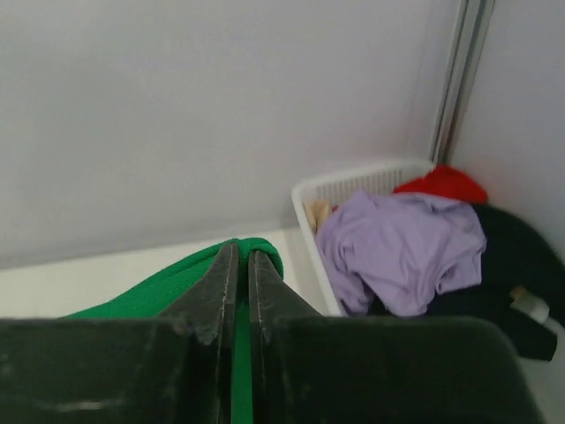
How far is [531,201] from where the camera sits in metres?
0.524

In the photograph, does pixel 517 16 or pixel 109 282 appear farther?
pixel 109 282

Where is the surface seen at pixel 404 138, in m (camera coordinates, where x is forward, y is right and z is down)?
(0.698, 0.216, -0.131)

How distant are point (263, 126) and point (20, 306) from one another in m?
0.569

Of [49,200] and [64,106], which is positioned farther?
[49,200]

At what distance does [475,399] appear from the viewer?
3.1cm

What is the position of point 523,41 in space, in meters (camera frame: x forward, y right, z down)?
(0.492, 0.297, -0.210)

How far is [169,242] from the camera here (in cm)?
77.6

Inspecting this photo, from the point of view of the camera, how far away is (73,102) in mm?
565

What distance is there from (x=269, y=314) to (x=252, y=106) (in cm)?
56.6

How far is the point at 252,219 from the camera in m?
0.777

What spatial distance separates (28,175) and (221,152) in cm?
34.4

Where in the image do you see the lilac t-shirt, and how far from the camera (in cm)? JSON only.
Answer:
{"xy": [406, 247], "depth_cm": 55.4}

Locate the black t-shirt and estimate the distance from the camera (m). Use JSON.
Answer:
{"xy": [525, 265], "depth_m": 0.482}

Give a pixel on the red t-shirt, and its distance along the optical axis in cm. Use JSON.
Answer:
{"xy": [446, 184], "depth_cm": 63.9}

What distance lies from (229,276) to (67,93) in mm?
579

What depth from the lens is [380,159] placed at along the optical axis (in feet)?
2.372

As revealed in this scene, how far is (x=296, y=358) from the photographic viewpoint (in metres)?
0.033

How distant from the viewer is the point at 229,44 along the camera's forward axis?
0.544m

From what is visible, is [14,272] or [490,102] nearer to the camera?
[490,102]
